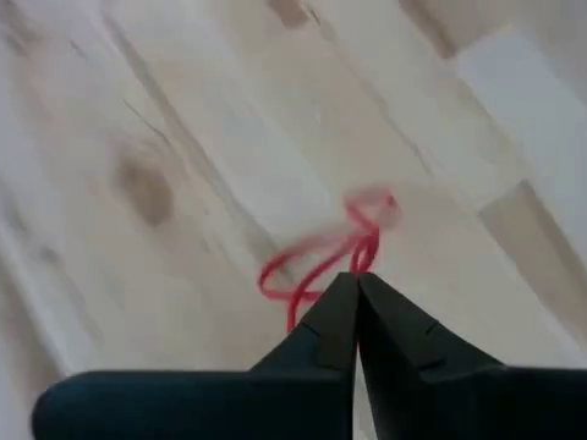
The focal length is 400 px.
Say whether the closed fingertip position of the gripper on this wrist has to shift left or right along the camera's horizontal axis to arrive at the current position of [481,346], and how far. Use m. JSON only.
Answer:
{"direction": "right", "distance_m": 0.059}

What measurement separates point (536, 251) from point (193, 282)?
148 millimetres

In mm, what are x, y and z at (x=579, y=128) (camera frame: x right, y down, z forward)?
(135, -43, 176)

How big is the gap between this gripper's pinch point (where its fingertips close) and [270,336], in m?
0.067

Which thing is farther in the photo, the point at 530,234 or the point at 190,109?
the point at 190,109

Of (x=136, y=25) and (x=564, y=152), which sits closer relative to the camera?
(x=564, y=152)

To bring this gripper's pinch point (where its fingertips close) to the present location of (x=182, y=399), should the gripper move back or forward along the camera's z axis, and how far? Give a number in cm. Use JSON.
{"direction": "back", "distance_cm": 7.2}

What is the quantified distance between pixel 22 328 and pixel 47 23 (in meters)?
0.143

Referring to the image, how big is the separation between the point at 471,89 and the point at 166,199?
0.491 feet

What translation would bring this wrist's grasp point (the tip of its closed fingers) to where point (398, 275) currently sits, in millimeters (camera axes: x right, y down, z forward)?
(26, 4, 57)

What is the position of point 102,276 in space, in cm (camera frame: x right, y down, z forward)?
(-8.0, 2.4, 17.2)

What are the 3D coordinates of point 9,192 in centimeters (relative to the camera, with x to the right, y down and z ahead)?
(-12.4, -1.2, 18.2)

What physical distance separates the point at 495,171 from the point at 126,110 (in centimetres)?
17.1

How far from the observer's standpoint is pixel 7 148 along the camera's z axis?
0.187 metres

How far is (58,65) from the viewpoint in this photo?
19.5cm

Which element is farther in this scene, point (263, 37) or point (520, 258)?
point (263, 37)

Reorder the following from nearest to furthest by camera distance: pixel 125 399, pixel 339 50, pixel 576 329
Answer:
pixel 125 399 → pixel 576 329 → pixel 339 50

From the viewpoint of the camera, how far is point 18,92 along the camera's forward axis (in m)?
0.193

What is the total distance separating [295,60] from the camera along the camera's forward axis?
0.624 ft

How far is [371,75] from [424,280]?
99 millimetres

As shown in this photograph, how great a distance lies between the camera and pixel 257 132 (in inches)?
7.19

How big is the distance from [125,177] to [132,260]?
3.8 centimetres

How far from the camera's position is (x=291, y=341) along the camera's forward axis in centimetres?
6.7

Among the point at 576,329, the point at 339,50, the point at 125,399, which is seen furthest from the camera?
the point at 339,50

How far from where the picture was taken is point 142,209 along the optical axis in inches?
6.98

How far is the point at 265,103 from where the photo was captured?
0.186 metres

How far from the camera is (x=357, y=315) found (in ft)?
0.265
